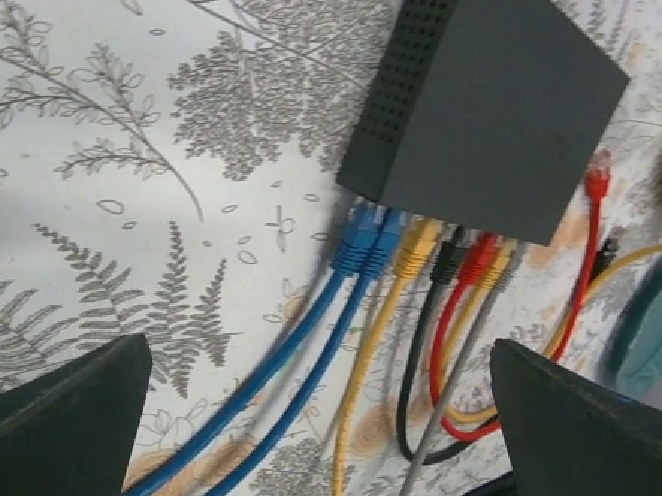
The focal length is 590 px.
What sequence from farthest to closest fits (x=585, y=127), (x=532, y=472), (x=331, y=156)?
(x=585, y=127), (x=331, y=156), (x=532, y=472)

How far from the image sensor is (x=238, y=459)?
10.76 inches

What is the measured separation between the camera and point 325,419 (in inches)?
12.09

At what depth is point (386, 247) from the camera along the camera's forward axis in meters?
0.251

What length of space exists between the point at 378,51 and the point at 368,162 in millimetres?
42

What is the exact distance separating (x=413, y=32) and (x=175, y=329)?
0.141m

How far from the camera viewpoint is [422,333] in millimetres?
308

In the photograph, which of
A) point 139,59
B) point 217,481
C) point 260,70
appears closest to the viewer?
point 139,59

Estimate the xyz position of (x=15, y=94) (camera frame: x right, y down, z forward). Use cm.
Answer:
(-8.2, -4.0, 15.3)

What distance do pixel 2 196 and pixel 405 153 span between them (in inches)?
5.34

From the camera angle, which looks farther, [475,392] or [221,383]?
[475,392]

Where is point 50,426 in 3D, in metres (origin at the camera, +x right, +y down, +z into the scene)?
(-0.047, 0.030, 0.094)

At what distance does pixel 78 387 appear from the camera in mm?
106

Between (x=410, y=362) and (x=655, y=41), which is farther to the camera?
(x=655, y=41)

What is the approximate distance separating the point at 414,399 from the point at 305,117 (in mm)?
212

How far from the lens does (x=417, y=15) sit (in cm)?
22.1

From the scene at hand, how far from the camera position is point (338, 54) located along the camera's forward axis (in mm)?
216

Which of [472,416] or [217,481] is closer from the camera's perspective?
[217,481]

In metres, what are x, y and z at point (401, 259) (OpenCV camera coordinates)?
(0.033, 0.005, 0.274)

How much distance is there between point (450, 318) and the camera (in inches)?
12.96

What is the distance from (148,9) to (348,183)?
0.325ft

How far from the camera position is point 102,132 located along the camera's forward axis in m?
0.171
